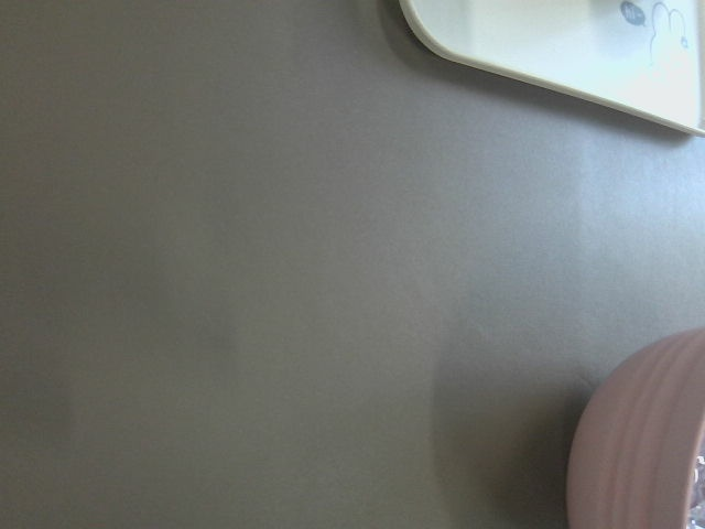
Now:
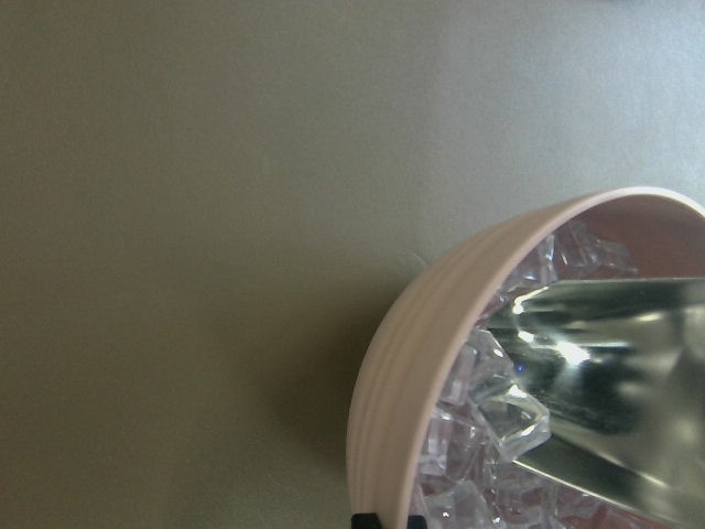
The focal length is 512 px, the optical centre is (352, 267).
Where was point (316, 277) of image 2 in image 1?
[554, 379]
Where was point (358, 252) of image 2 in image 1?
[576, 355]
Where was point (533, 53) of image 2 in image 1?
[655, 183]
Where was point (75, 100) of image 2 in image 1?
[415, 289]
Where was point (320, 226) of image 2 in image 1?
[551, 341]
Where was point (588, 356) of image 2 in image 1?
out of view
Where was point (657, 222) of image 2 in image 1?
out of view
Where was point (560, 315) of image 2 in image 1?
out of view
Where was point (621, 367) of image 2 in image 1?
out of view
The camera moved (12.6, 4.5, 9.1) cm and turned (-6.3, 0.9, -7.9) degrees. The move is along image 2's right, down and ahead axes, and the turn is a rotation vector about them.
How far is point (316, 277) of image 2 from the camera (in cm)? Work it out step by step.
Match in image 1: (554, 379)
Lens distortion: small
Without the rotation = (554, 379) rotated by (6.3, -0.9, 7.9) degrees = (528, 346)
Parallax in x = 528 - 316 = 212 px
Pixels from centre = 528 - 352 = 176 px
Depth = (focal length · move right - pixels from centre · move ahead) / parallax = (512 · 12.6 - 176 · 9.1) / 212 = (6451.2 - 1601.6) / 212 = 4849.6 / 212 = 22.9 cm
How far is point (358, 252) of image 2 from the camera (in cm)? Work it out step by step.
Match in image 1: (576, 355)
Lens distortion: small
Without the rotation = (576, 355) rotated by (6.3, -0.9, 7.9) degrees = (553, 326)
Parallax in x = 553 - 358 = 195 px
Pixels from centre = 553 - 352 = 201 px
Depth = (focal length · move right - pixels from centre · move ahead) / parallax = (512 · 12.6 - 201 · 9.1) / 195 = (6451.2 - 1829.1) / 195 = 4622.1 / 195 = 23.7 cm
